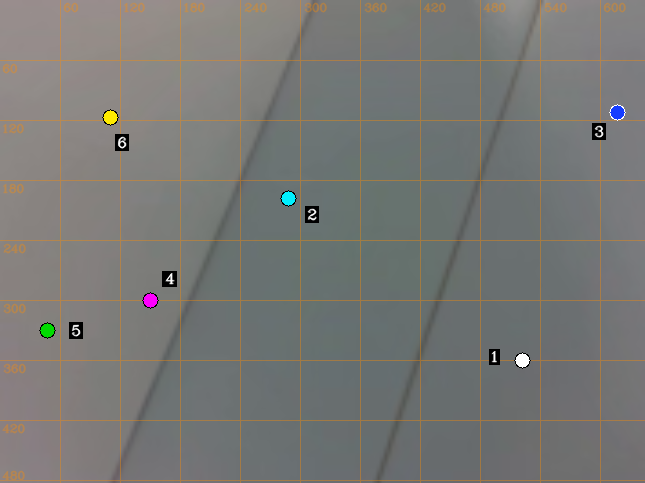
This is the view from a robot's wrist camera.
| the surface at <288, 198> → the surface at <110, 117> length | 22 cm. |
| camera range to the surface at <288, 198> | 69 cm. |
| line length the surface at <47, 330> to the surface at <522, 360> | 52 cm. |
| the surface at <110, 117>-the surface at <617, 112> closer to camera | The surface at <617, 112>. |
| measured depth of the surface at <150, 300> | 75 cm. |
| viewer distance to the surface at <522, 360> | 42 cm. |
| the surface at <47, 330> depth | 68 cm. |
